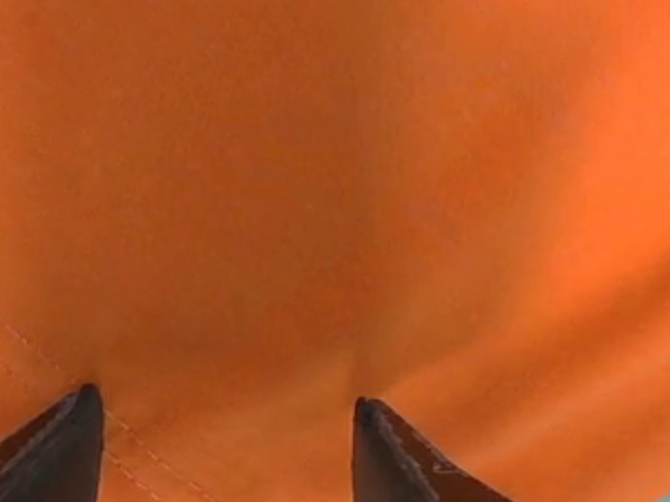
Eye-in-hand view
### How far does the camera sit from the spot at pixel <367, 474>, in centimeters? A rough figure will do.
13 centimeters

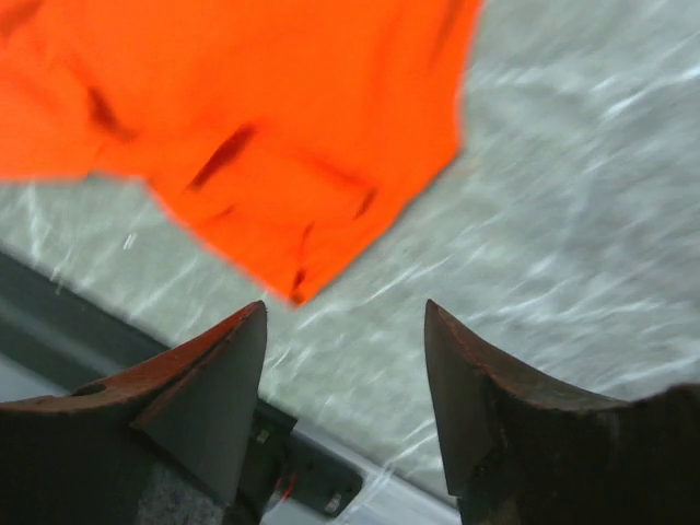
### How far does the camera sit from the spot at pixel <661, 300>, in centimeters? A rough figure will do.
28 centimeters

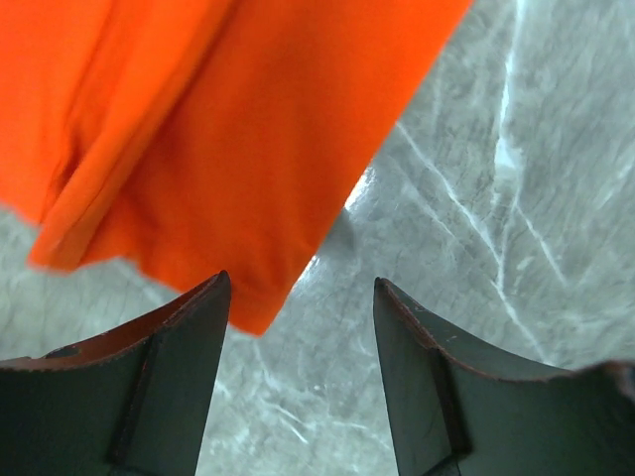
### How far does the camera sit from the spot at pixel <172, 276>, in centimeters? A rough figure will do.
16 centimeters

